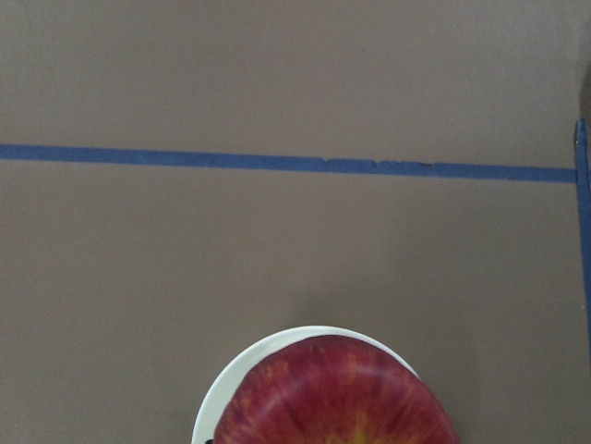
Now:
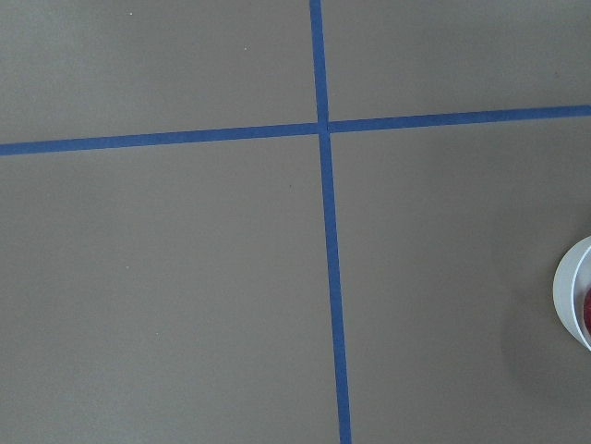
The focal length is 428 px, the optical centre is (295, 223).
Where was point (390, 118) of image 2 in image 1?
[47, 144]
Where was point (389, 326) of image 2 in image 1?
out of view
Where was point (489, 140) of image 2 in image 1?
[178, 188]
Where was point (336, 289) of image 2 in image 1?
out of view
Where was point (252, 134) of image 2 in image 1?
out of view
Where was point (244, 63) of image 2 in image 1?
out of view
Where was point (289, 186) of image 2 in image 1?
out of view
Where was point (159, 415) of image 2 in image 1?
out of view
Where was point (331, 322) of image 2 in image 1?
out of view
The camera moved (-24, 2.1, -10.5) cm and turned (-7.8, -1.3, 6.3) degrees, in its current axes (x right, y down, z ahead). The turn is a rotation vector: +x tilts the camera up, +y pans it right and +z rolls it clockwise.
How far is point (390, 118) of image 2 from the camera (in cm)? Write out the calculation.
Same point in image 1: (47, 144)
Lens distortion: small
Corrected for the turn = (47, 144) rotated by (7.8, 1.3, -6.3) degrees = (42, 112)
Disparity in x = 42 - 390 = -348 px
Pixels from centre = 42 - 295 = -253 px
Depth = (focal length * move right - pixels from centre * move ahead) / disparity = (428 * (-24) - (-253) * (-10.5)) / (-348) = (-10272 - 2656.5) / (-348) = -12928.5 / (-348) = 37.2 cm
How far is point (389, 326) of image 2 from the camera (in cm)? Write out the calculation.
Same point in image 1: out of view, so can't triangulate
Depth by eye ≈ 37.0 cm
